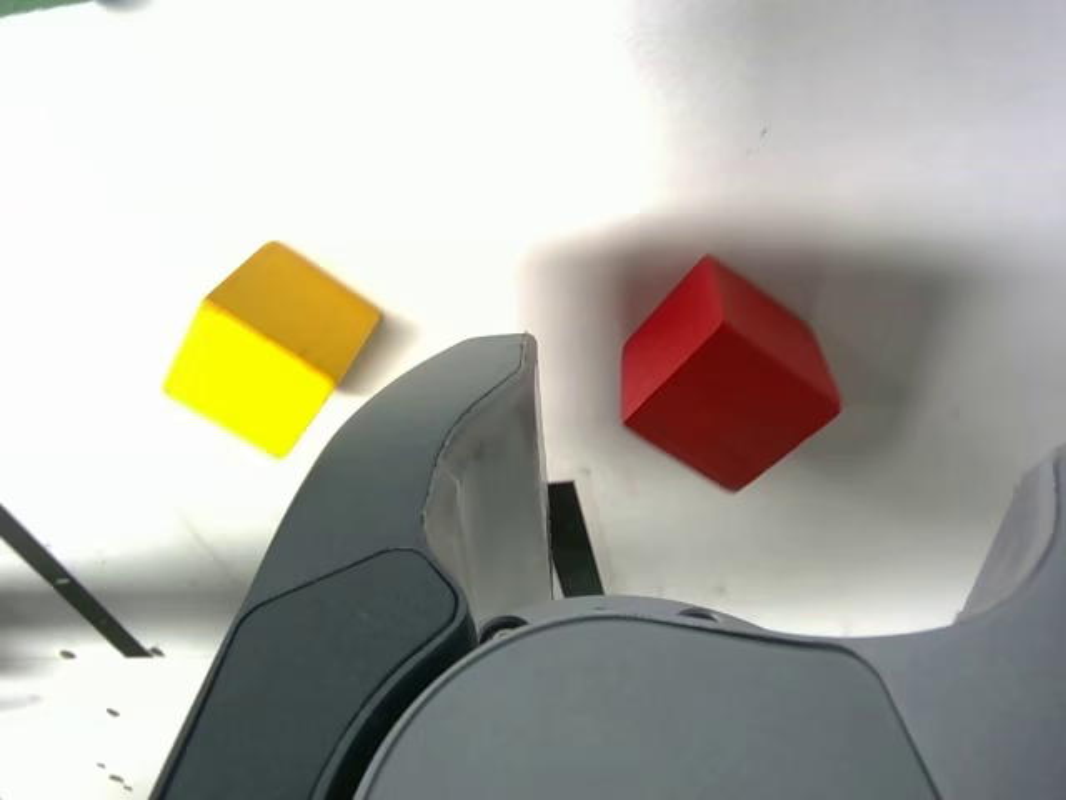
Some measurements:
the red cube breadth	5.5 centimeters
